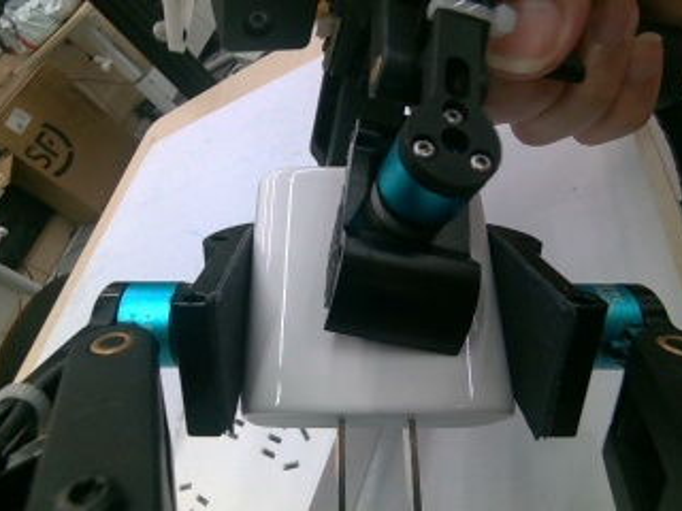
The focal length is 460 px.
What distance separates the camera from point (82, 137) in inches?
98.51

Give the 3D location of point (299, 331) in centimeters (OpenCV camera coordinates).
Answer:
(-0.8, 1.4, 8.4)

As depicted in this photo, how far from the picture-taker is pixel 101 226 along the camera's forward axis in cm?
54.0

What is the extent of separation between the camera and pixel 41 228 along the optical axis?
2.548 metres

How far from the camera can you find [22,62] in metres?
2.280

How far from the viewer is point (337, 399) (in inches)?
3.12

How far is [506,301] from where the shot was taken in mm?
88

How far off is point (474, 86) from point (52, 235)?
2997mm

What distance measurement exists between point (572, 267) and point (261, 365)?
0.167m

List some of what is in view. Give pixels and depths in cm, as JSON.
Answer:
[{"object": "white USB charger", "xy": [301, 320], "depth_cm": 8.5}]

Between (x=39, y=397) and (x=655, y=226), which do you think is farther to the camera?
(x=655, y=226)

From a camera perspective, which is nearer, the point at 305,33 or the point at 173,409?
the point at 305,33

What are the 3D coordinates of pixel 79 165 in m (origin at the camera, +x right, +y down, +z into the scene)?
(-1.435, -0.497, 2.483)

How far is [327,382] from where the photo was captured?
0.264 ft

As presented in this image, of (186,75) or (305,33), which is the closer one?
(305,33)

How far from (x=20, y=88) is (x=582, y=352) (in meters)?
2.897

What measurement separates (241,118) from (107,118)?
2.565 metres

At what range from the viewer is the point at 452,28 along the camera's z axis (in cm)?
10.1
